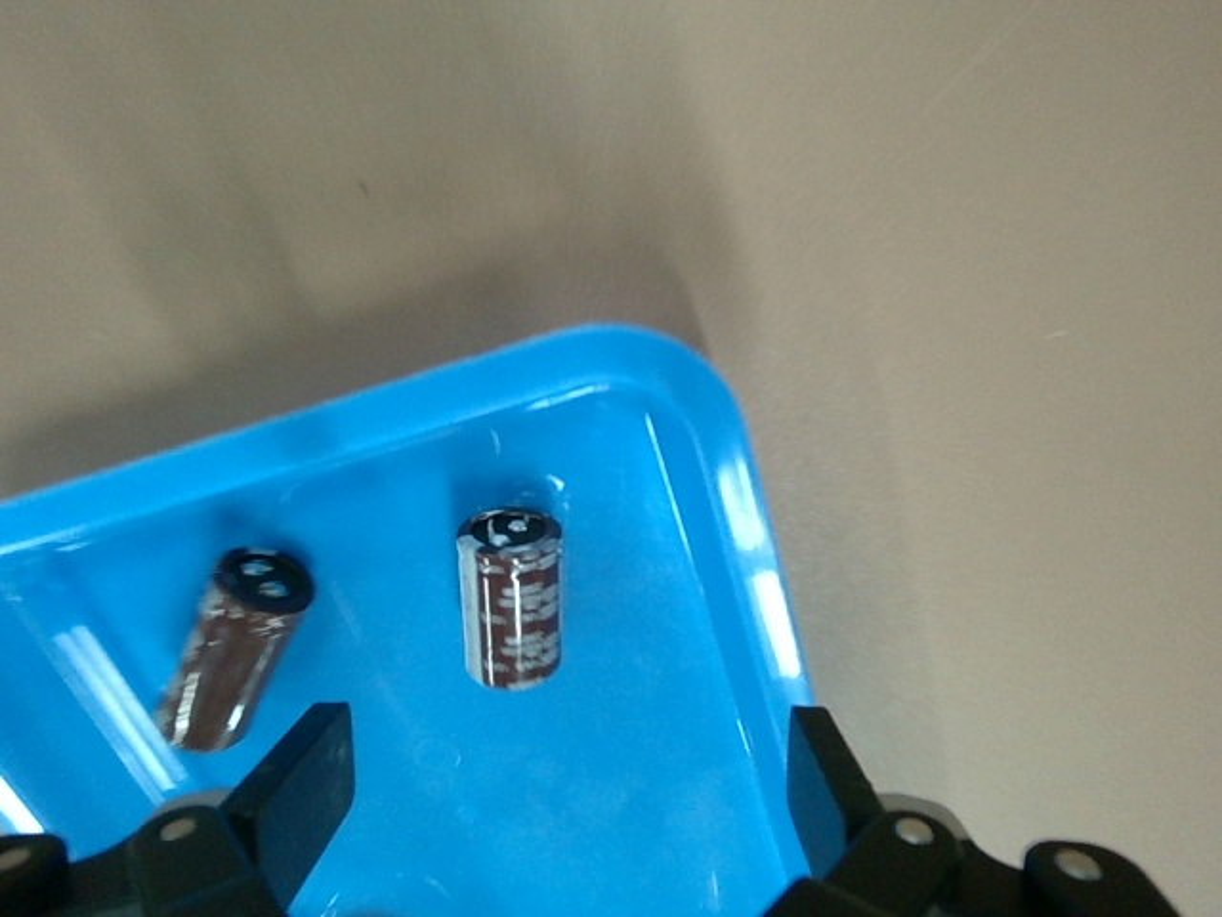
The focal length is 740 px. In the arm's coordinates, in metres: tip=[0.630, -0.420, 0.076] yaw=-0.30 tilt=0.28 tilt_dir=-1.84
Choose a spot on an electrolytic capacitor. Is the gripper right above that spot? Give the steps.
Electrolytic capacitor: pixel (512, 597)
Spot straight below the gripper: (581, 575)
Offset right in the picture ≈ -0.019 m
Offset up in the picture ≈ 0.006 m, after correcting for the viewing angle (in raw pixels, the point is below the landing spot)
Picture right, in the arm's axes = (cos(yaw), sin(yaw)) = (cos(-0.30), sin(-0.30)) = (0.955, -0.296)
Picture up, in the arm's axes = (-sin(yaw), cos(yaw)) = (0.296, 0.955)
Move = offset right × picture right + offset up × picture up = -0.019 × (0.955, -0.296) + 0.006 × (0.296, 0.955) = (-0.016, 0.011) m
Target = tip + move = (0.630, -0.420) + (-0.016, 0.011) = (0.614, -0.409) m
Distance to move = √((-0.016)² + 0.011²) = 0.019 m
Lined up (within 0.02 m)? 0.019 < 0.02, so yes
